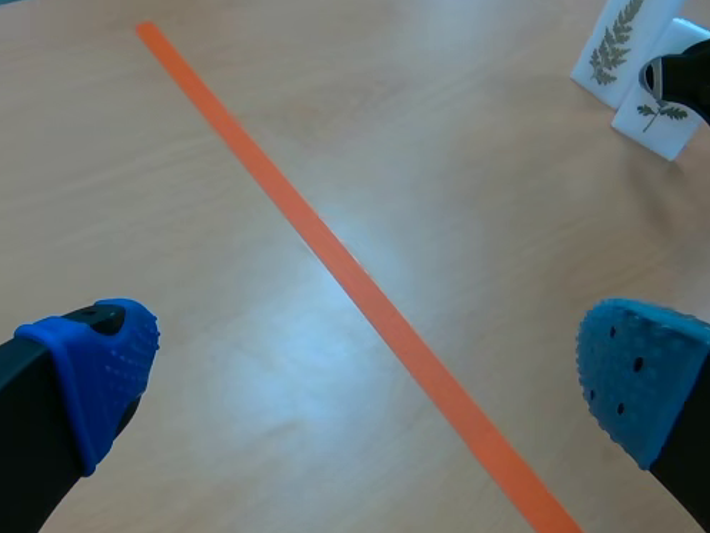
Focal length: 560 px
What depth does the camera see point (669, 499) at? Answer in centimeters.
Around 28.2 centimeters.
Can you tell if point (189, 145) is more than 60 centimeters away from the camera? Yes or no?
No.
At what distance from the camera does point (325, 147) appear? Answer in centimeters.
Point (325, 147) sits about 41.3 centimeters away.
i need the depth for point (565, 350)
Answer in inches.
About 12.9 inches.
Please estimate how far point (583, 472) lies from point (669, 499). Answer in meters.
Close to 0.042 meters.
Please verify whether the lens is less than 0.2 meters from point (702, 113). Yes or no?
No.
